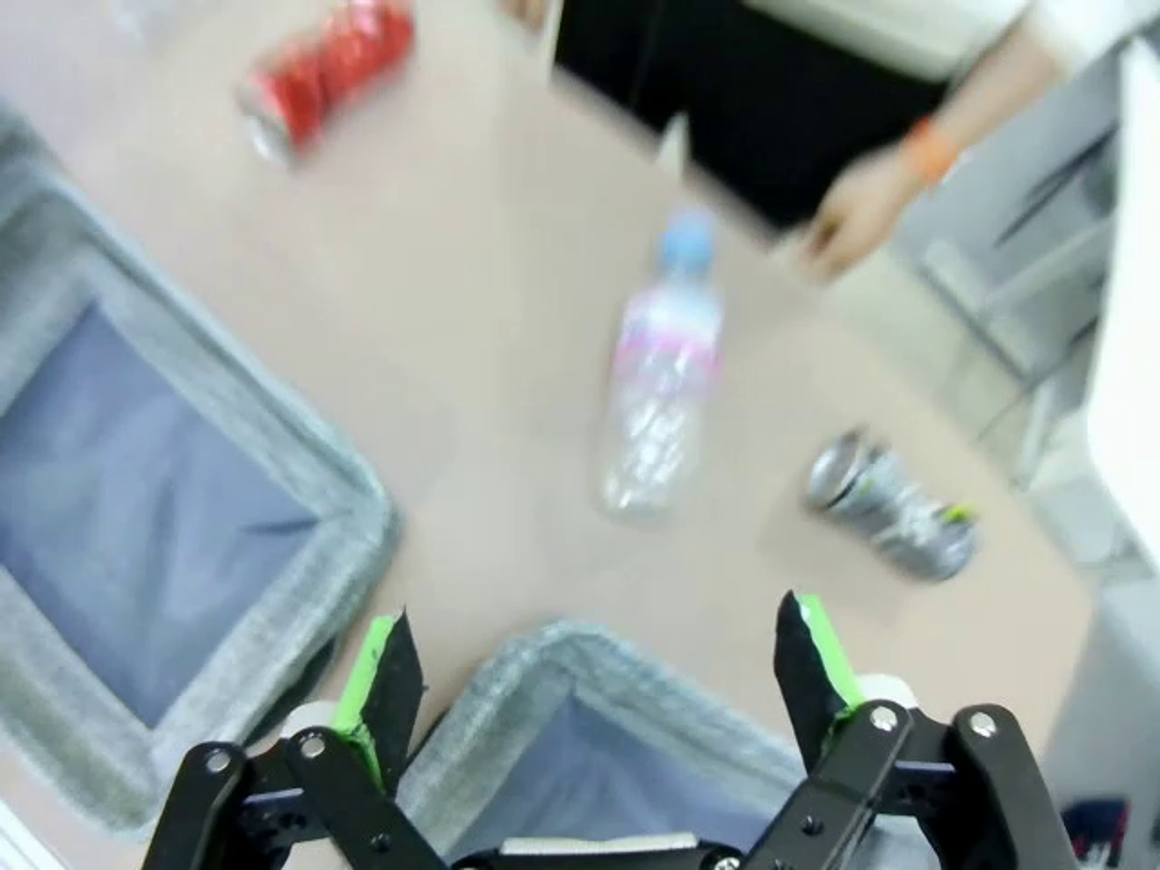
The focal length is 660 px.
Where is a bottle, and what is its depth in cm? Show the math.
Pixel: (671, 330)
Edges: (615, 355), (715, 374)
Span in the image = sqrt((715 - 615)^2 + (374 - 355)^2) = 102 px
Actual span: about 5.6 cm
Depth = focal length * actual span / span in the image = 660 * 5.6 / 102 = 36.2 cm
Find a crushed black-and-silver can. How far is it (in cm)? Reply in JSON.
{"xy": [860, 484], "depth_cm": 36.1}
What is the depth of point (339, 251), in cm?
36.8
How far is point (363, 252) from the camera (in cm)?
37.1
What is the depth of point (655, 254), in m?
0.41
